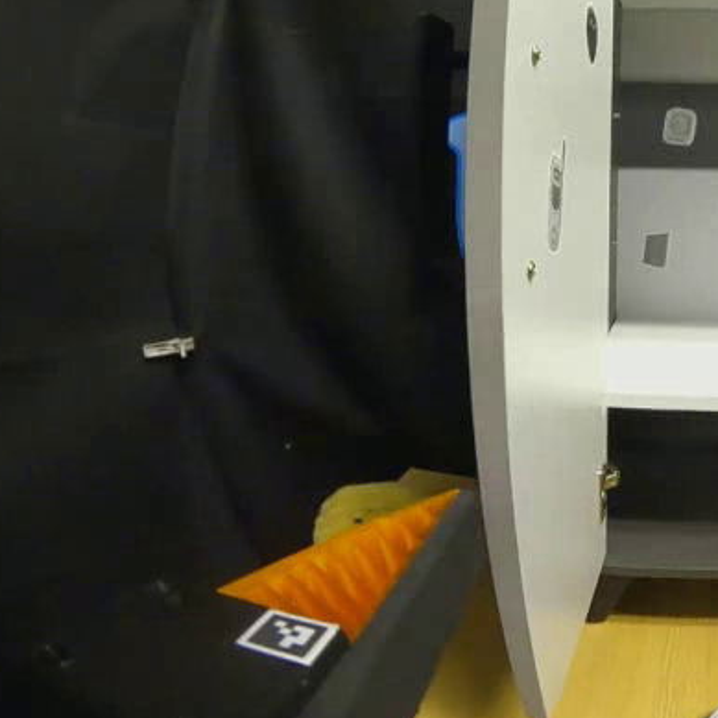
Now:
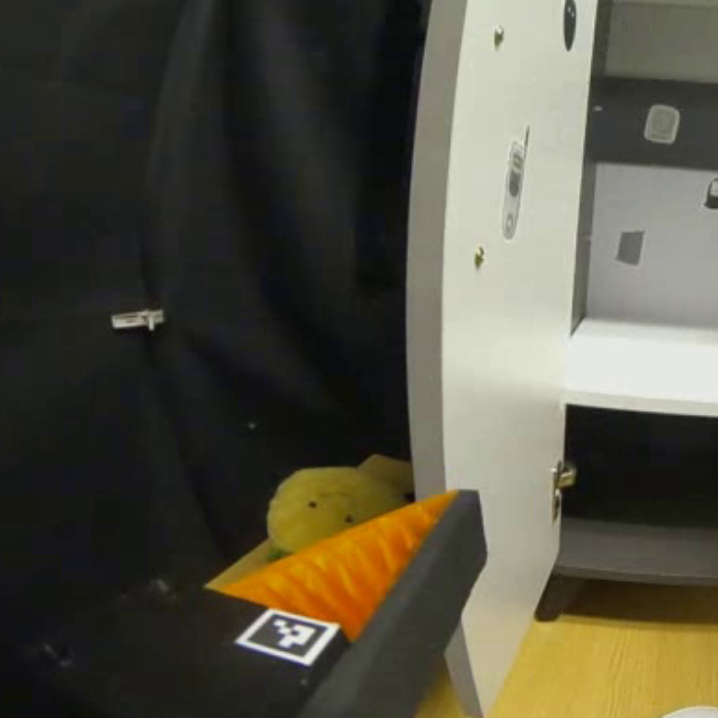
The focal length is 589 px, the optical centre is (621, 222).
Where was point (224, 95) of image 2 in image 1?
[239, 120]
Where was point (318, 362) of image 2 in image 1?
[352, 379]
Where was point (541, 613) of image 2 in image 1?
[593, 613]
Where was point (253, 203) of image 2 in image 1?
[277, 226]
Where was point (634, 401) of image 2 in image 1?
[671, 401]
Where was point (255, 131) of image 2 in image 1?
[274, 155]
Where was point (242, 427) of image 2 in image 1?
[279, 448]
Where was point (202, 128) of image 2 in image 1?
[220, 154]
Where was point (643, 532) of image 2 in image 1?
[688, 529]
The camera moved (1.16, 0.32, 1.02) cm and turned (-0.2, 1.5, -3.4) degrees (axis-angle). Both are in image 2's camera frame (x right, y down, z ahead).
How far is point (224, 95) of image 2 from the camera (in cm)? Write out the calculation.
In image 1: (239, 120)
Lens distortion: too large to triangulate
Estimated depth ≈ 79.3 cm
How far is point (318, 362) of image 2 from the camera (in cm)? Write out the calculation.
In image 1: (352, 379)
Lens distortion: too large to triangulate
Estimated depth ≈ 83.1 cm
